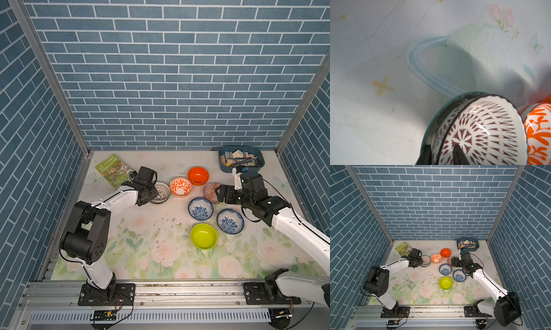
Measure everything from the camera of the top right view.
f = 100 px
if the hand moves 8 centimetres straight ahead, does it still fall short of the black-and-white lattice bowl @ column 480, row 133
no
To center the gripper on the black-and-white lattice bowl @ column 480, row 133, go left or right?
right
